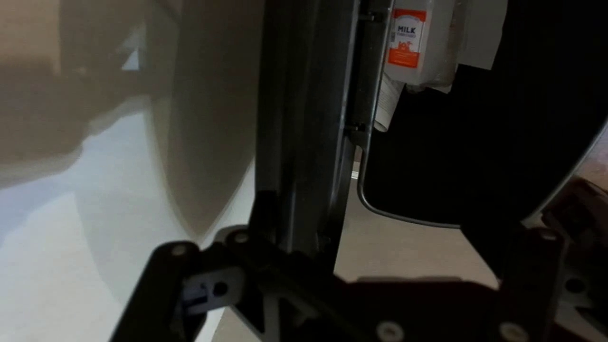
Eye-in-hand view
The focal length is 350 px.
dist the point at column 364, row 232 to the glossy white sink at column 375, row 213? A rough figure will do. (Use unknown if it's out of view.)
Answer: unknown
Give a pixel on the milk container, and its distance along the optical axis in m. (Use unknown if it's out of view.)
Answer: column 407, row 37, 0.66 m
